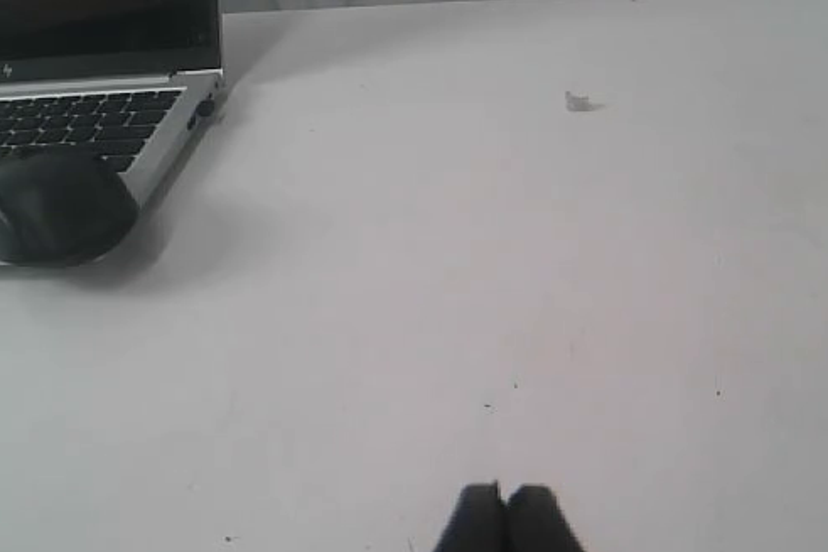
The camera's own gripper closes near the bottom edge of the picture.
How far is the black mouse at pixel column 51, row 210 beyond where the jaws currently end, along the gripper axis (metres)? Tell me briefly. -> About 0.265 m, forward only.
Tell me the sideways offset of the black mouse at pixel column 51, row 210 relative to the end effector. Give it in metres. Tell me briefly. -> 0.198 m left.
